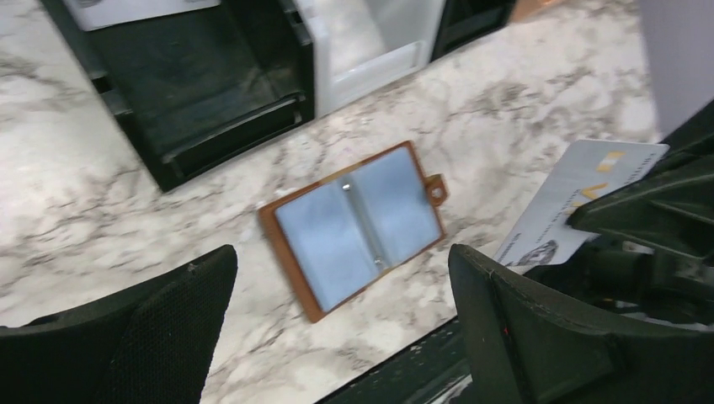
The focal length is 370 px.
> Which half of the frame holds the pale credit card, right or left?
Right.
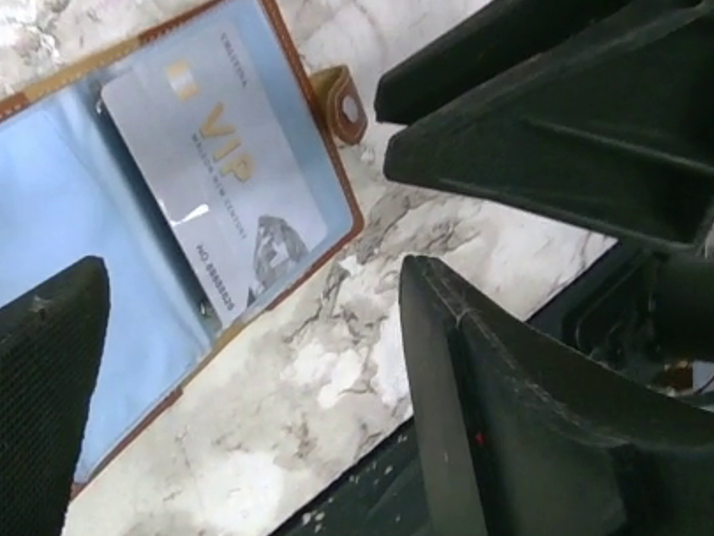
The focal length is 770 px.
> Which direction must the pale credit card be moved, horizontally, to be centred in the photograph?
Right.
